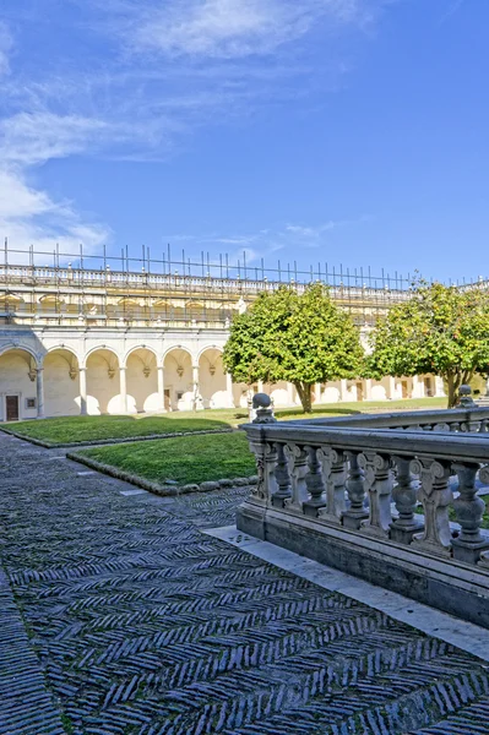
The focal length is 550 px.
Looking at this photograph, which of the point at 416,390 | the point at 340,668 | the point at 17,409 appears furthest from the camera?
the point at 416,390

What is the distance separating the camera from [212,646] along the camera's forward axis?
3387 millimetres

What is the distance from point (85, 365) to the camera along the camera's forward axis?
4559cm

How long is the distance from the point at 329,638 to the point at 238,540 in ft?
7.79

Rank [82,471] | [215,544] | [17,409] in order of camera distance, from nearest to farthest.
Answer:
1. [215,544]
2. [82,471]
3. [17,409]

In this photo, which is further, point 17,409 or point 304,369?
point 17,409

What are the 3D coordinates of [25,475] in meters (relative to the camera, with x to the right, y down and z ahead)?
(-4.77, 2.36, 11.91)

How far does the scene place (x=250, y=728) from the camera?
8.32 ft

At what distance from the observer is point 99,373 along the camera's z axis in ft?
164

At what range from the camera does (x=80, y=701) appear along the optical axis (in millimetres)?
2857

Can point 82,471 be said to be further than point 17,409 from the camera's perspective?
No

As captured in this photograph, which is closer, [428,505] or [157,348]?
[428,505]

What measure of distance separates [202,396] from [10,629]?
5090 centimetres

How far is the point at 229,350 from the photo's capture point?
3253 centimetres

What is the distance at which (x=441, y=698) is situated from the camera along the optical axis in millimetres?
2670

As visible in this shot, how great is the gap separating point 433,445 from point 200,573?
235cm

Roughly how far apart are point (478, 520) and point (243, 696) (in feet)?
5.96

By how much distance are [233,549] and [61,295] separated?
48689 millimetres

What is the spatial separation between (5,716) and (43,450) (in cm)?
1656

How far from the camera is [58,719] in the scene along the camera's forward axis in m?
2.69

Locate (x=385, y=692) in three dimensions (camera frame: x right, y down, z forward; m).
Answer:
(0.71, 1.64, 2.75)

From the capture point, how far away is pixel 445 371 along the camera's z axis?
77.3 ft

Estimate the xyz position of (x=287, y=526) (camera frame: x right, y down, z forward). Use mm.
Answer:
(411, 1522, 5250)
